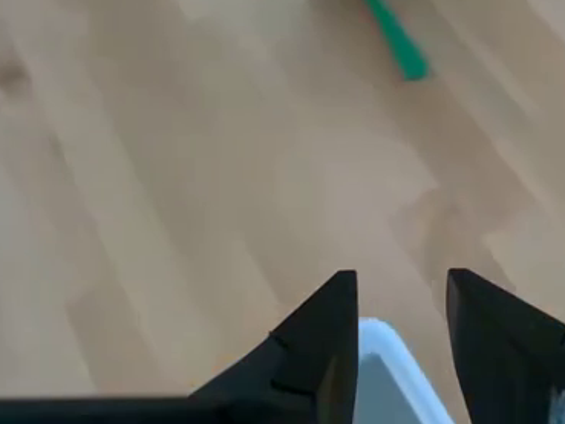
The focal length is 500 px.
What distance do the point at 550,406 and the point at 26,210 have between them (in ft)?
1.426

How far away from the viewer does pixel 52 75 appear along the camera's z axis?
460 mm

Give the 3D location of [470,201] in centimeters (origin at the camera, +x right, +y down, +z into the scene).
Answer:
(13.1, -0.7, 33.6)

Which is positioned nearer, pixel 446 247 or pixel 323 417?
pixel 323 417

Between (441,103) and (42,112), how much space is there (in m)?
0.328

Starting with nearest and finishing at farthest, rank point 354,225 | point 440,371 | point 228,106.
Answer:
point 440,371 → point 354,225 → point 228,106

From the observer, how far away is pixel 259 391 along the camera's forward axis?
6.0cm

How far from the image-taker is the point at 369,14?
398mm

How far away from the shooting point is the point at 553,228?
31.6 centimetres

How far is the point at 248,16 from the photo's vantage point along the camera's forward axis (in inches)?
16.84

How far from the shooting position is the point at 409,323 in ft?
1.066

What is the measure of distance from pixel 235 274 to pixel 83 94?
0.686 ft

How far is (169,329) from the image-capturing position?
1.203ft

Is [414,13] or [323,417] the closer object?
[323,417]

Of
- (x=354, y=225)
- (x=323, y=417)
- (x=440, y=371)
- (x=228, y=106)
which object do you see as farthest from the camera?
(x=228, y=106)

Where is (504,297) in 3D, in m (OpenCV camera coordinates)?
(0.040, 0.016, 0.086)

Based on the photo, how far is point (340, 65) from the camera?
0.392 meters

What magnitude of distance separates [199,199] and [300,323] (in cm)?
31.8

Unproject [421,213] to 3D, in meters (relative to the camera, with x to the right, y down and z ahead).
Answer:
(0.098, 0.001, 0.343)

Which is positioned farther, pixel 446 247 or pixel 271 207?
pixel 271 207

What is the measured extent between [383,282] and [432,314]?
39 millimetres

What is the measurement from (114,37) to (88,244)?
0.182 metres

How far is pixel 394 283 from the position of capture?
33.5cm
